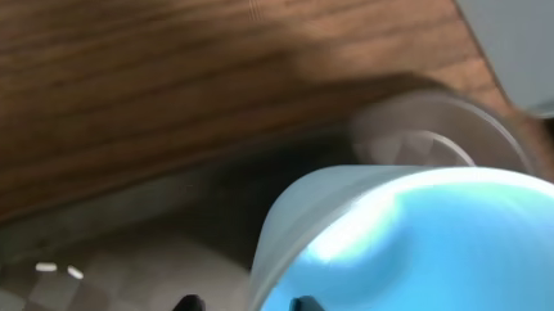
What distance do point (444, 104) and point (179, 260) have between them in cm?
12.4

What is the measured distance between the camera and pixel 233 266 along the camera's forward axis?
150 millimetres

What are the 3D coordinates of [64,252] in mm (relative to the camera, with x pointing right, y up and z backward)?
(-72, -33, -136)

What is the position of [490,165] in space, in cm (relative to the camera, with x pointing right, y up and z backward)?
(9.0, -0.4, -18.2)

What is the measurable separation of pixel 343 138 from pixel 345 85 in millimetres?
23

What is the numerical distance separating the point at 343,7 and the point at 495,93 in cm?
7.9

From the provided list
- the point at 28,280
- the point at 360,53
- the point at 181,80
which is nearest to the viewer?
the point at 28,280

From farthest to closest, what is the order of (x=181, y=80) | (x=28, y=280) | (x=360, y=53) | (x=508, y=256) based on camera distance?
(x=360, y=53)
(x=181, y=80)
(x=28, y=280)
(x=508, y=256)

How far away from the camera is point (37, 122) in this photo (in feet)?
0.46

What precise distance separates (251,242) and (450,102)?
102 millimetres

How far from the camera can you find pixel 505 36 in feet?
0.59

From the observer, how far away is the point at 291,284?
5.44 inches

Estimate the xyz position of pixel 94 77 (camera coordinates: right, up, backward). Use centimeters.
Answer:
(-6.6, 2.8, -14.8)

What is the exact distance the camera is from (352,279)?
13.8cm

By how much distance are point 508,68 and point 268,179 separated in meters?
0.12

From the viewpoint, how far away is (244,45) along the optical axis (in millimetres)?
165

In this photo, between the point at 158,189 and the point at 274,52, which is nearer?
the point at 158,189

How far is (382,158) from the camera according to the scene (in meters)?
0.17

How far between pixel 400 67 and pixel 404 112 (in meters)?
0.02

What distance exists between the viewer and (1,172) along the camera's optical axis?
136 millimetres

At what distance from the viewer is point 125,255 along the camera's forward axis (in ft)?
0.46

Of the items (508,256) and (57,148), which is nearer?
(508,256)
